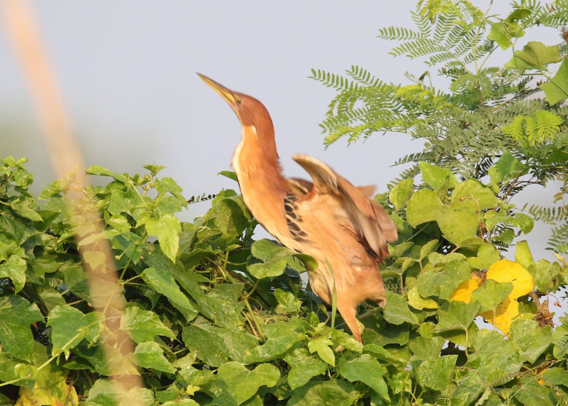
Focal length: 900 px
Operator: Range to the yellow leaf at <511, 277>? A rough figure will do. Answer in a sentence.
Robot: Its depth is about 107cm.
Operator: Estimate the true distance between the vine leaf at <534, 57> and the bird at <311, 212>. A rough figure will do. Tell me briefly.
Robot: Somewhere around 44cm.
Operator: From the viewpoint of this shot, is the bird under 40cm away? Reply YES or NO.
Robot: NO
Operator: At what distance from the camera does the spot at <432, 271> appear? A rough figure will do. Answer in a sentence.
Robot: The depth is 105cm.
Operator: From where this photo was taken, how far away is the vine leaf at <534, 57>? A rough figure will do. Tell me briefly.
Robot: 123cm.
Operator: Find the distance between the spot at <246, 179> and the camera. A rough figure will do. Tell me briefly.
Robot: Roughly 98cm.
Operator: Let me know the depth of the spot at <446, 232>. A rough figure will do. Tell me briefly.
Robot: Depth: 109cm.
